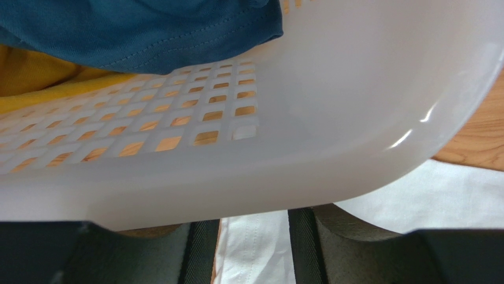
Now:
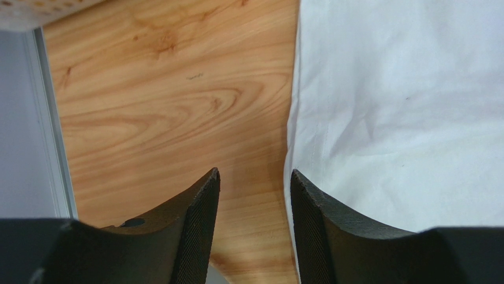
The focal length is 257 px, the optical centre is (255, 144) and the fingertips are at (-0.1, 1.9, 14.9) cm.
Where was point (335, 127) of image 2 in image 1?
[257, 268]
